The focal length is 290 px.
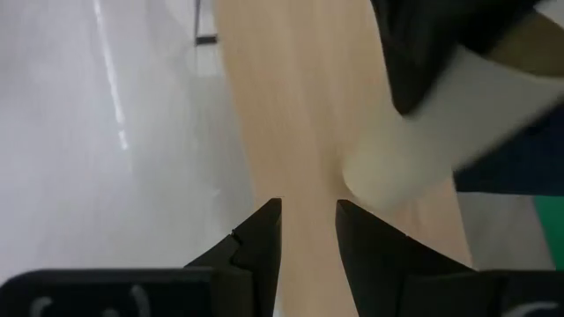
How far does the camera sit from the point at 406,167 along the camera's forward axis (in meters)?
0.17

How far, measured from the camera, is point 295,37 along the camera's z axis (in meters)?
0.24

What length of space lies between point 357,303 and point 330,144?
0.17 meters

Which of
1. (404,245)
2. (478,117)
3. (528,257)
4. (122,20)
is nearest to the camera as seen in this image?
(404,245)

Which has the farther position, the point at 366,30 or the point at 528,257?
the point at 528,257

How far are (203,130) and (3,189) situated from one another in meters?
0.21

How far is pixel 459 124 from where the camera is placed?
12.1cm

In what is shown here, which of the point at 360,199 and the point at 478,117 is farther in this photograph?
the point at 360,199

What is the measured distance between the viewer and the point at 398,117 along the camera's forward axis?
0.14m

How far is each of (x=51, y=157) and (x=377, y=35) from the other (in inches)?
14.25

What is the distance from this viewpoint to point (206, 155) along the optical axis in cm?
35.6

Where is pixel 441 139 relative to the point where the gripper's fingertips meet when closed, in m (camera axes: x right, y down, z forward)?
(0.064, -0.030, 0.024)

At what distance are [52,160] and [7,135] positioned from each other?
4.8 cm

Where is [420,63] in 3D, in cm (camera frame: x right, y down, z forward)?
(5.0, -3.6, 10.4)

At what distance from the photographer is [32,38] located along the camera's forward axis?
1.021ft

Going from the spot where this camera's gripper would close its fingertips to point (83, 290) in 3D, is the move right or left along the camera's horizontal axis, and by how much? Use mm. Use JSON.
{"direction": "left", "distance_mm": 35}

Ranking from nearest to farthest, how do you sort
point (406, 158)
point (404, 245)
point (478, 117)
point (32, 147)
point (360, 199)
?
point (404, 245)
point (478, 117)
point (406, 158)
point (360, 199)
point (32, 147)

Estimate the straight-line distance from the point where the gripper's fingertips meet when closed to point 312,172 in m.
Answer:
0.13

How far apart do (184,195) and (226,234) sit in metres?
0.07

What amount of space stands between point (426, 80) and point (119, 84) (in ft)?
1.12

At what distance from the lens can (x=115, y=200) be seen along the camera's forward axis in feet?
1.05

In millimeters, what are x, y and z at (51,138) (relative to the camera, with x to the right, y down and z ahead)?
(-253, -25, 307)

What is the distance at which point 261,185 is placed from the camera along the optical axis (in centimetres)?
22.1

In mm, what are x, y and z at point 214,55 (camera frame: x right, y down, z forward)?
(-91, -138, 371)

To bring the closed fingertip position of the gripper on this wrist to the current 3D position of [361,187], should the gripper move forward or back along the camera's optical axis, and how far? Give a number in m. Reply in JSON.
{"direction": "forward", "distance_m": 0.115}

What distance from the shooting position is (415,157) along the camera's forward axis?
0.506ft

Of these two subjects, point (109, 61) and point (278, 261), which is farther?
point (109, 61)
